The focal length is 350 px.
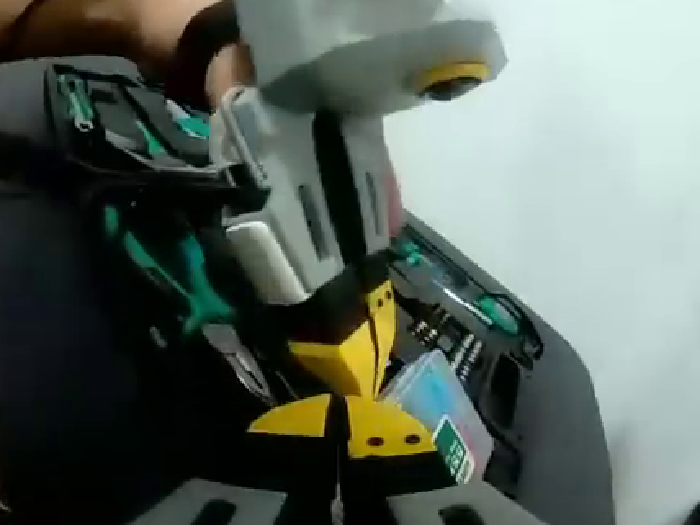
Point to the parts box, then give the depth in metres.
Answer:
(444,422), 0.153 metres

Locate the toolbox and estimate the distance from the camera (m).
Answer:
[543,422], 0.240 m

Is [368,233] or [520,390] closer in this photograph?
[368,233]

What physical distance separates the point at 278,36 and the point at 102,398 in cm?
12.5

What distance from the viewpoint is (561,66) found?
501 mm

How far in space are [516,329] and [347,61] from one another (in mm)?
355

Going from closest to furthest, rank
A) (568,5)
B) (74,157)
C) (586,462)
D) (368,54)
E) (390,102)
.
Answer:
(368,54) < (390,102) < (74,157) < (586,462) < (568,5)

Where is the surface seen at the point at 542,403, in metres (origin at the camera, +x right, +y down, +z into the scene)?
(0.179, 0.134, 0.269)

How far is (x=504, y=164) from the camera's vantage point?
23.62 inches

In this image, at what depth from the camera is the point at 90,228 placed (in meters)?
0.14

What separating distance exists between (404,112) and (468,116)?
14.1 cm

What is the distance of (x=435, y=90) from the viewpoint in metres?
0.09

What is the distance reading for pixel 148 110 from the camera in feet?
0.98

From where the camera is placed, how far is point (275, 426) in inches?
3.45

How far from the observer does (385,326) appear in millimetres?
148

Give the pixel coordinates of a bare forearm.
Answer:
(43, 13)

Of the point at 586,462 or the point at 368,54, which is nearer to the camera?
the point at 368,54

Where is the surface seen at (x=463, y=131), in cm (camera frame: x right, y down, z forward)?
(22.9, -25.9, 63.1)

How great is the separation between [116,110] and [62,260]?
0.755ft

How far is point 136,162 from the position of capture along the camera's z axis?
21.0 centimetres
